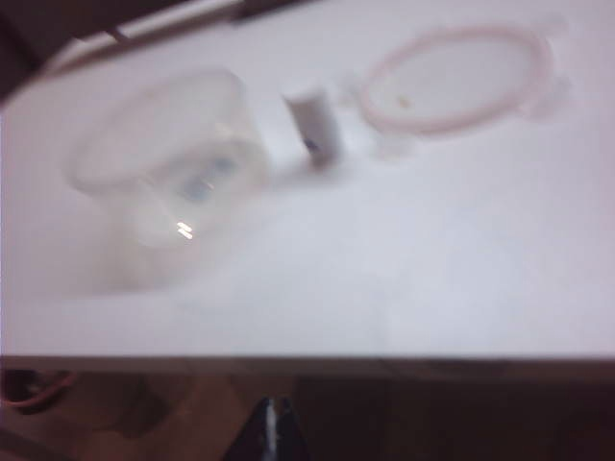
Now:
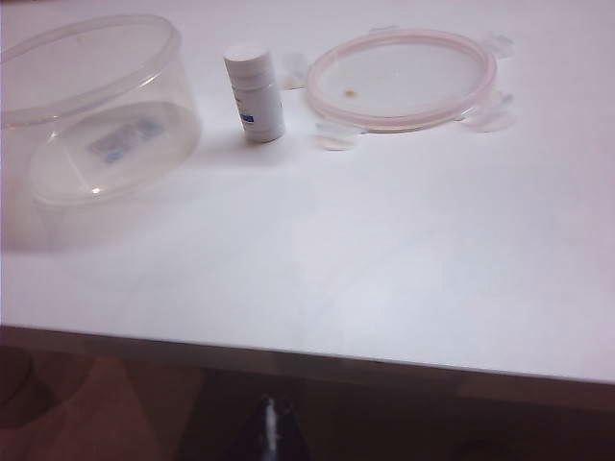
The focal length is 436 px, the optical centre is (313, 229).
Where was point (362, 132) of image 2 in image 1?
[419, 138]
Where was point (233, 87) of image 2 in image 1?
[295, 121]
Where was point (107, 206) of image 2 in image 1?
[197, 241]
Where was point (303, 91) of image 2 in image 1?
[358, 108]
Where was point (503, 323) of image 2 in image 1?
[584, 312]
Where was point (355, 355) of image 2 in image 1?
[436, 357]
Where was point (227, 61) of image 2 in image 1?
[286, 101]
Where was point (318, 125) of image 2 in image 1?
[376, 138]
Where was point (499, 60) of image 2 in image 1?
[553, 43]
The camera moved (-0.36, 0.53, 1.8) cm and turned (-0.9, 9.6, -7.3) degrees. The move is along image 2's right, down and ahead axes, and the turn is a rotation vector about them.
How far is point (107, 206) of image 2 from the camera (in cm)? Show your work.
Match in image 1: (197, 241)
Lens distortion: small
Without the rotation = (197, 241) rotated by (0.9, -9.6, 7.3) degrees = (114, 214)
Disparity in y = 214 - 206 = 8 px, too small to triangulate
Depth ≈ 29.9 cm
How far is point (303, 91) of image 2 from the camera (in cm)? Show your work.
Match in image 1: (358, 108)
Lens distortion: small
Without the rotation = (358, 108) rotated by (0.9, -9.6, 7.3) degrees = (300, 103)
Disparity in y = 103 - 91 = 12 px
Pixels from centre = 103 - 229 = -126 px
Depth = (focal length × move down - pixels from centre × move ahead) / disparity = (436 × 0.53 - (-126) × 1.8) / 12 = (231.08 - (-226.8)) / 12 = 457.88 / 12 = 38.2 cm
